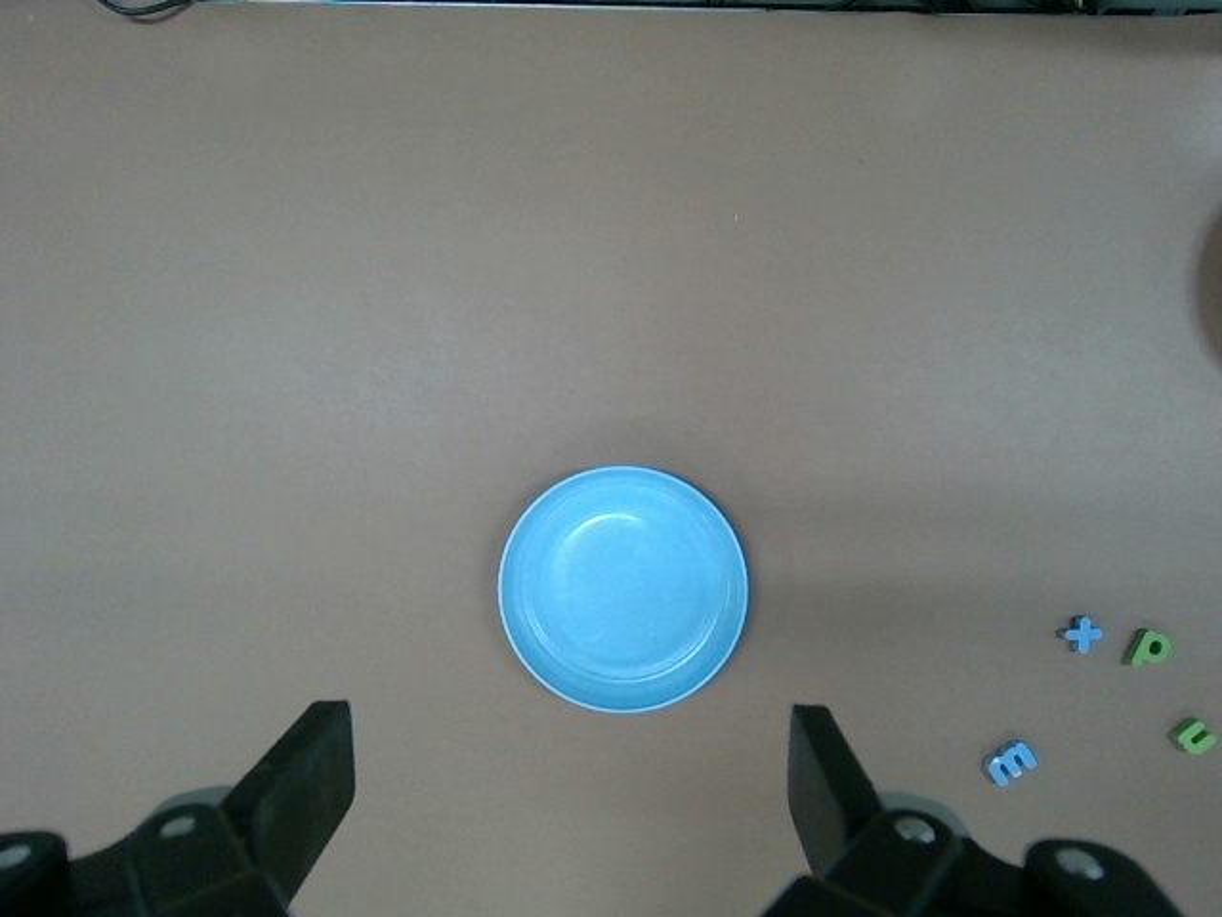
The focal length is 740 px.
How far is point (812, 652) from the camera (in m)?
0.613
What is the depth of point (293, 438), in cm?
61.9
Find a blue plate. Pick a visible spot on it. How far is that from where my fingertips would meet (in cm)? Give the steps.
Where the fingertips would meet: at (570, 746), depth: about 16.4 cm
Blue plate: at (621, 589), depth: about 61.1 cm
Ahead = object depth - fingertip depth = 61.1 - 16.4 = 44.7 cm
Right of the fingertips: about 1.4 cm
Down from the fingertips: about 3.9 cm
Distance = sqrt(ahead^2 + right^2 + down^2) = sqrt(44.7^2 + 1.4^2 + 3.9^2) = 44.9 cm
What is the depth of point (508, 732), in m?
0.624
